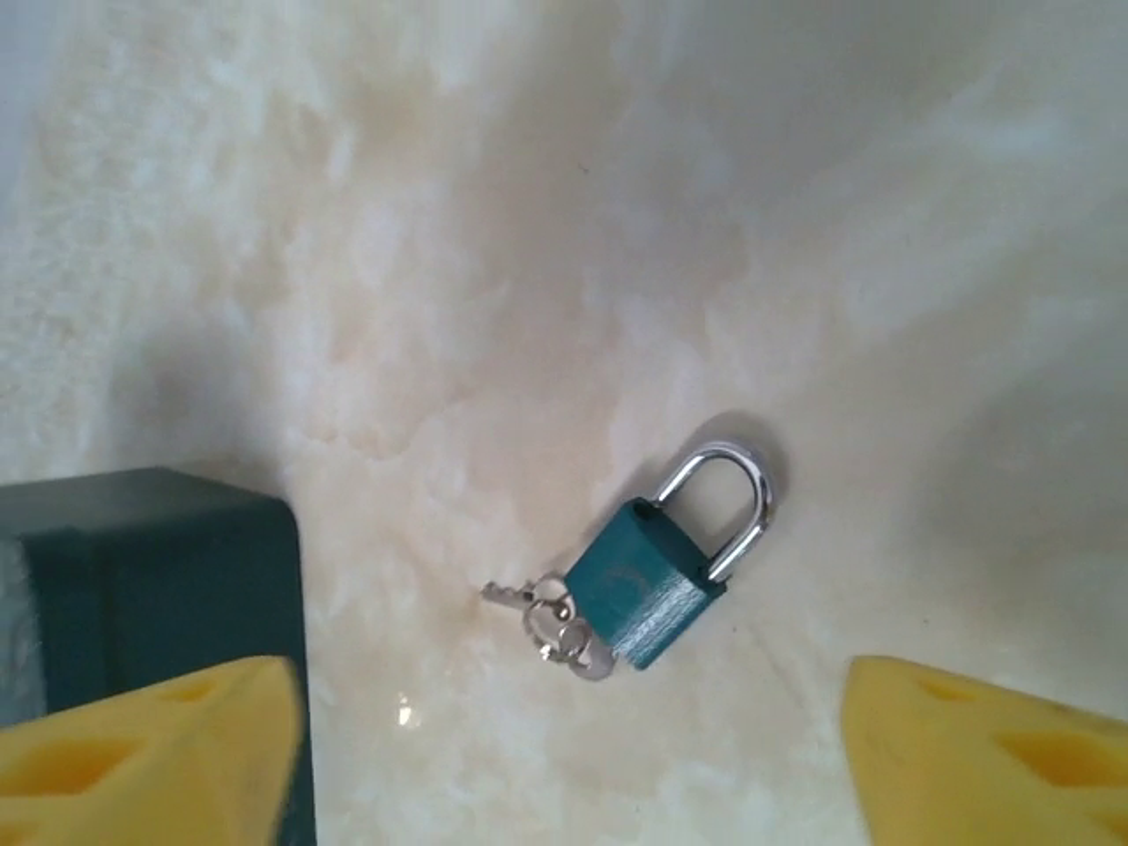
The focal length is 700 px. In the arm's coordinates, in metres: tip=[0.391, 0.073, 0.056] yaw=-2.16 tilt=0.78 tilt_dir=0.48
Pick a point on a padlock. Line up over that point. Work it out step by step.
Padlock: pixel (656, 584)
Spot straight below the gripper: (725, 604)
Gap right in the picture ≈ -0.010 m
Gap up in the picture ≈ 0.003 m
Picture right, in the arm's axes = (cos(yaw), sin(yaw)) = (cos(-2.16), sin(-2.16)) = (-0.556, -0.831)
Picture up, in the arm's axes = (-sin(yaw), cos(yaw)) = (0.831, -0.556)
Move = gap right × picture right + gap up × picture up = -0.010 × (-0.556, -0.831) + 0.003 × (0.831, -0.556) = (0.008, 0.007) m
Goal = tip + move = (0.391, 0.073) + (0.008, 0.007) = (0.399, 0.080) m
Length of the move = √(0.008² + 0.007²) = 0.011 m
Lined up before moving (within 0.02 m)? 0.011 < 0.02, so yes
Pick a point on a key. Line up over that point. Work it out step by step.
Key: pixel (524, 598)
Spot straight below the gripper: (725, 604)
Gap right in the picture ≈ -0.054 m
Gap up in the picture ≈ -0.012 m
Picture right, in the arm's axes = (cos(yaw), sin(yaw)) = (cos(-2.16), sin(-2.16)) = (-0.556, -0.831)
Picture up, in the arm's axes = (-sin(yaw), cos(yaw)) = (0.831, -0.556)
Move = gap right × picture right + gap up × picture up = -0.054 × (-0.556, -0.831) + (-0.012) × (0.831, -0.556) = (0.020, 0.052) m
Goal = tip + move = (0.391, 0.073) + (0.020, 0.052) = (0.411, 0.125) m
Length of the move = √(0.020² + 0.052²) = 0.056 m
Lined up before moving (within 0.02 m)? 0.056 ≥ 0.02, so no
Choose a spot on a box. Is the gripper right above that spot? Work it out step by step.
Box: pixel (143, 564)
Spot straight below the gripper: (725, 604)
Gap right in the picture ≈ -0.149 m
Gap up in the picture ≈ -0.011 m (measured in the arm's xy plane; from this camera angle, the point appears above the landing spot)
Picture right, in the arm's axes = (cos(yaw), sin(yaw)) = (cos(-2.16), sin(-2.16)) = (-0.556, -0.831)
Picture up, in the arm's axes = (-sin(yaw), cos(yaw)) = (0.831, -0.556)
Move = gap right × picture right + gap up × picture up = -0.149 × (-0.556, -0.831) + (-0.011) × (0.831, -0.556) = (0.074, 0.130) m
Goal = tip + move = (0.391, 0.073) + (0.074, 0.130) = (0.465, 0.203) m
Length of the move = √(0.074² + 0.130²) = 0.150 m
Lined up (within 0.02 m)? 0.150 ≥ 0.02, so no
